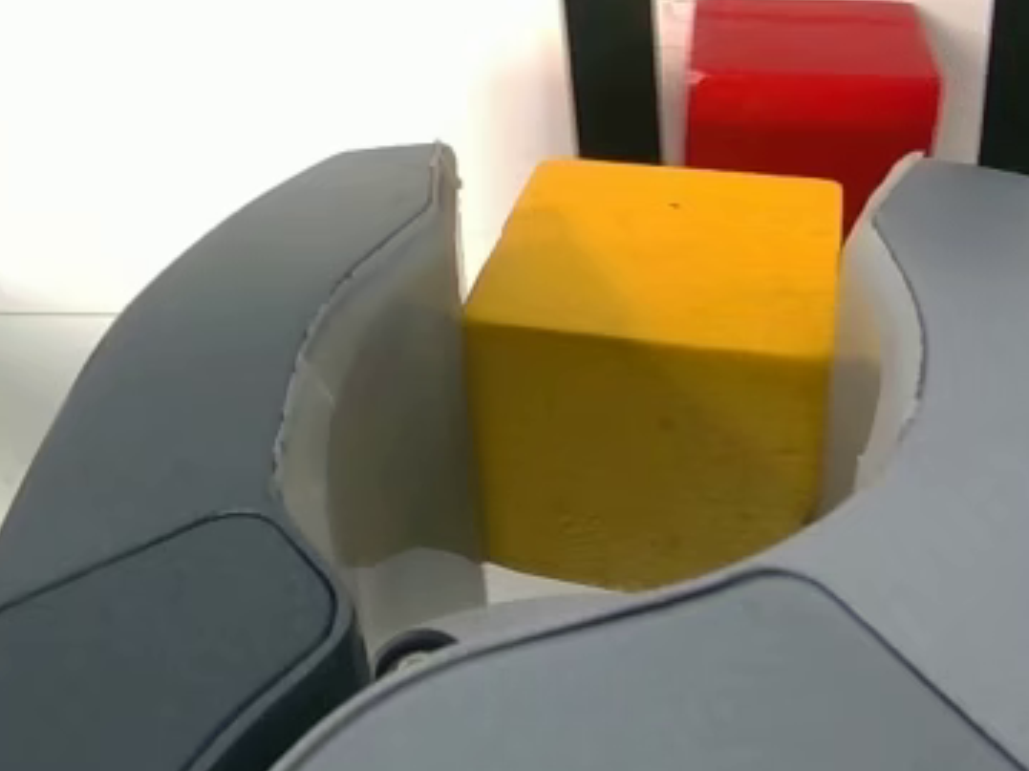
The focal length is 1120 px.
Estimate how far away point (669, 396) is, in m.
0.114
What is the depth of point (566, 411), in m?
0.118
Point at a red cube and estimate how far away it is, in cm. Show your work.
Pixel: (806, 87)
Opposite edges: (689, 107), (935, 120)
Apparent span = √((935 − 689)² + (120 − 107)²) = 246 px
Real span ≈ 3.9 cm
Depth = focal length × real span / apparent span = 1120 × 3.9 / 246 = 17.8 cm
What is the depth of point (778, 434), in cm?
11.2
